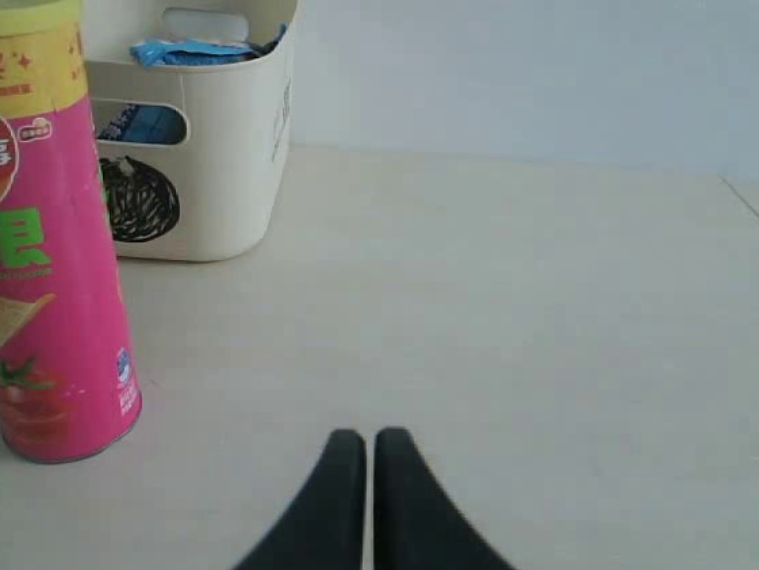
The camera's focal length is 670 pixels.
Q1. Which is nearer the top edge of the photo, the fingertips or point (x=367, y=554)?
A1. The fingertips are closer to the top edge than point (x=367, y=554).

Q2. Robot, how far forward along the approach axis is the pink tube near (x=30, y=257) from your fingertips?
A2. The forward distance from the fingertips along the tool axis to the pink tube near (x=30, y=257) is 15.0 centimetres.

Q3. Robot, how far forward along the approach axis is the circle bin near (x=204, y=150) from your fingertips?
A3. The forward distance from the fingertips along the tool axis to the circle bin near (x=204, y=150) is 32.0 centimetres.

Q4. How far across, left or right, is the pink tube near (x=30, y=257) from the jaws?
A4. Laterally, the pink tube near (x=30, y=257) lies away from the gripper tips by 13.3 centimetres left.

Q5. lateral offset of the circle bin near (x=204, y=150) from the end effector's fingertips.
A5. The side-to-side move that centers the gripper on the circle bin near (x=204, y=150) is 10.4 centimetres left.

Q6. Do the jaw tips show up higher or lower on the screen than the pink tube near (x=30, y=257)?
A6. The jaw tips are lower in the photo.

